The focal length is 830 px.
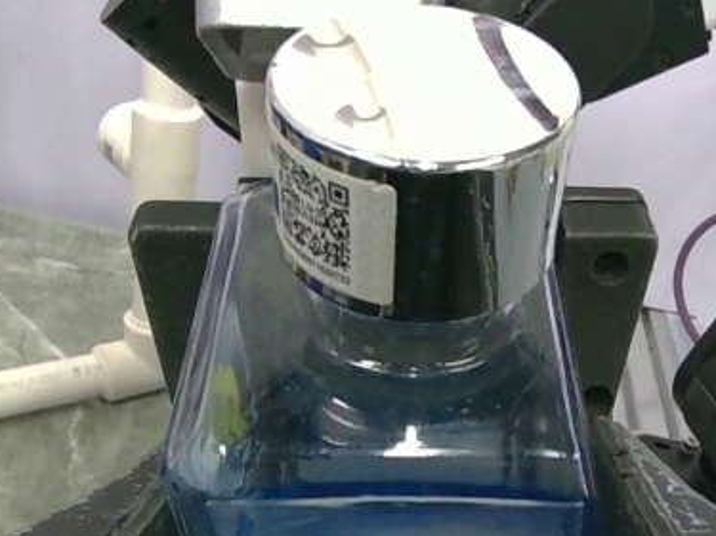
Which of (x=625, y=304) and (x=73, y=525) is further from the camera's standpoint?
(x=625, y=304)

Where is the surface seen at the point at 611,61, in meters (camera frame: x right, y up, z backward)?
(0.072, 0.058, -0.232)

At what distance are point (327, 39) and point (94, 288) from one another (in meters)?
0.538

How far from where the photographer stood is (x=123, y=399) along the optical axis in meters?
0.501

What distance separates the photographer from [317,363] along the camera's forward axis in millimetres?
104

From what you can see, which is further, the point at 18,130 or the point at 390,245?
the point at 18,130

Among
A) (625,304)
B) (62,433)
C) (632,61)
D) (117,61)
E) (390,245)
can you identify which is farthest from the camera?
(117,61)

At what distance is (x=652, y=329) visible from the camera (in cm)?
66.5

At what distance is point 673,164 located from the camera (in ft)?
2.070

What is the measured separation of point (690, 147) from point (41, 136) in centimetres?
51.7

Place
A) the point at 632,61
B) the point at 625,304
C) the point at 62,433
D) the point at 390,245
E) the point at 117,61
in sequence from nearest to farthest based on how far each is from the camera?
the point at 390,245
the point at 625,304
the point at 632,61
the point at 62,433
the point at 117,61

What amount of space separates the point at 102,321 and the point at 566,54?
0.420 metres

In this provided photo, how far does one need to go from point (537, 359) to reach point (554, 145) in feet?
0.099

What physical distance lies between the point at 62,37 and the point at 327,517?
64.8 centimetres

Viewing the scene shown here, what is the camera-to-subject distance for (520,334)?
104 mm

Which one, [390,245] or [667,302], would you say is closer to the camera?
[390,245]

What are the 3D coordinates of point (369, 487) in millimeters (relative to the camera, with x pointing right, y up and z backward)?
(1, -25, -91)

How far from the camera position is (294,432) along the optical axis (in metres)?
0.098

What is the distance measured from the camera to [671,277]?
67.6cm

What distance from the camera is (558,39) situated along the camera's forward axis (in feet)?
0.741

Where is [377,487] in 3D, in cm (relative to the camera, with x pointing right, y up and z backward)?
(0.2, -2.5, -9.1)

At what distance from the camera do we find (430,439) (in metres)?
0.095

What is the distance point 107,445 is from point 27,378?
0.184ft
